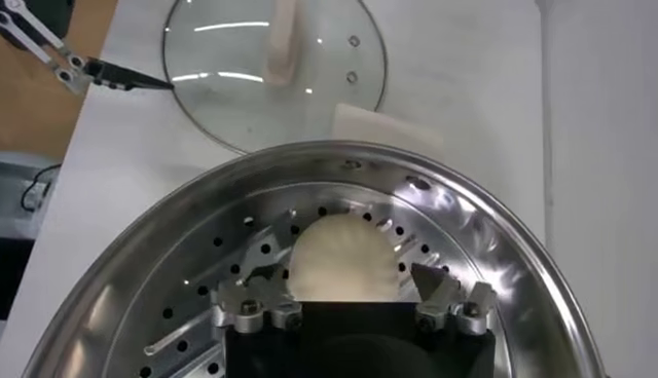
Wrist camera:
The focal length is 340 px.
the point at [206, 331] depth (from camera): 24 cm
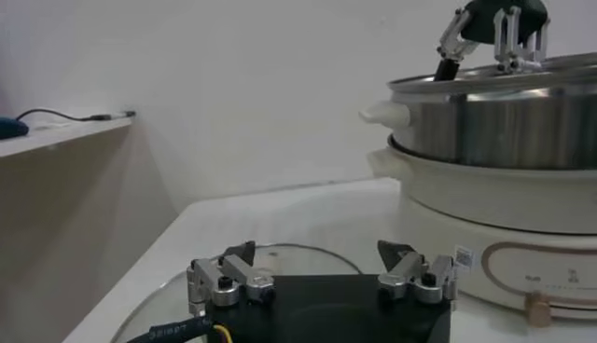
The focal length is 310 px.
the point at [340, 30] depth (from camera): 61 cm
